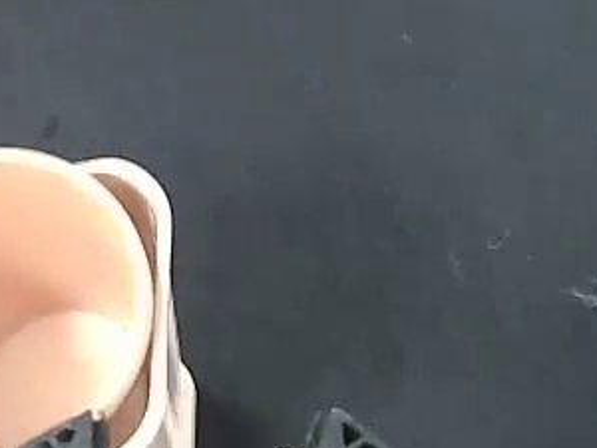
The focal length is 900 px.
Operator: How much is the distance from the point at <8, 182> to the point at <223, 32> in centimeters? Digits only.
Robot: 20.0
Operator: How far is the point at <132, 38> from where the picture was taken in centimeters? Digits only.
Robot: 40.3
Operator: At what distance from the camera does the point at <462, 166> appear in centimeters? Digits only.
Robot: 38.6
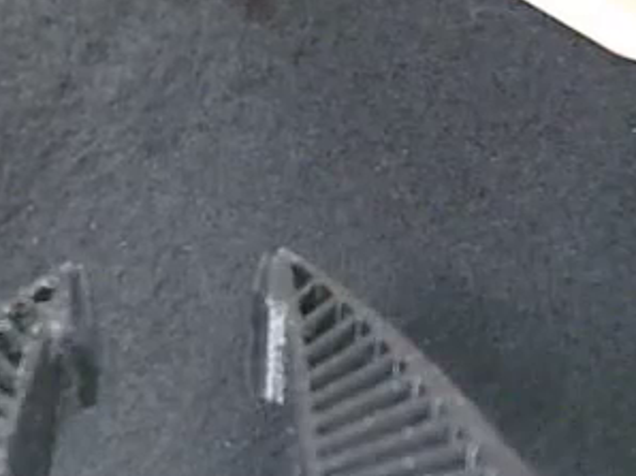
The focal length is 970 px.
Operator: How much is the distance from the point at <214, 238> to the point at <255, 413> in centimeters? Digits only.
Robot: 3.1
Operator: How far is the point at <615, 242> from where the picture was taken in centimeters? Digits only.
Robot: 18.7
Operator: At what distance from the camera does the point at <214, 238> appear in centimeters? Digits only.
Robot: 17.2
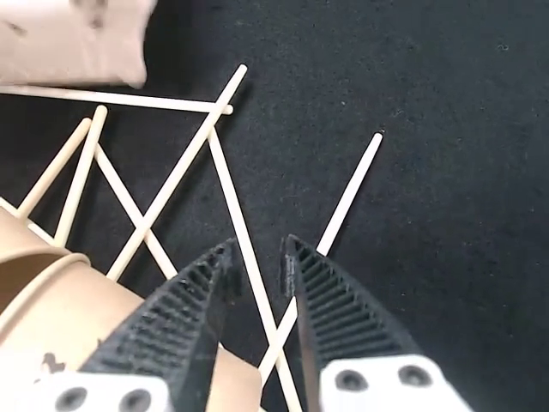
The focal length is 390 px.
Operator: How much is the distance from the point at <449, 23> to the point at <402, 385> in centimeters? Digits only.
Robot: 23.4
Operator: How far is the point at <249, 171> from where the picture was taken in centimeters? Digits only.
Robot: 21.2
Operator: At what distance from the camera does the point at <304, 24> appear in centimeters? Digits only.
Robot: 23.7
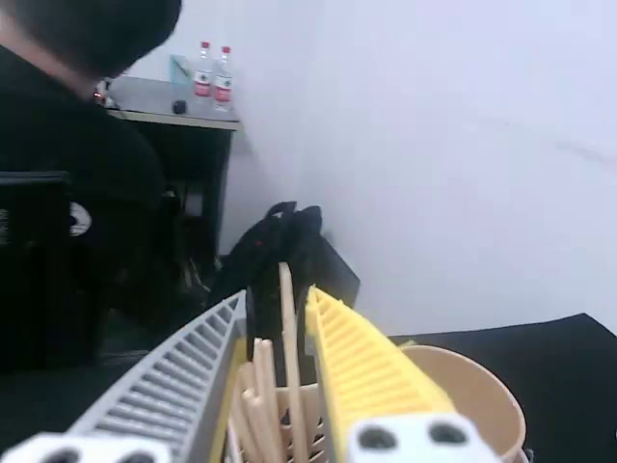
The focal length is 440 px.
Operator: How much is the distance from the point at <418, 430> to the point at <587, 276> in centimeters? Digits only.
Robot: 68.9
Operator: How far is the point at <523, 275> from where the picture was taken in centimeters? Digits only.
Robot: 73.2
Operator: At what distance from the camera does the point at <587, 276> appear in centimeters? Digits only.
Robot: 63.5
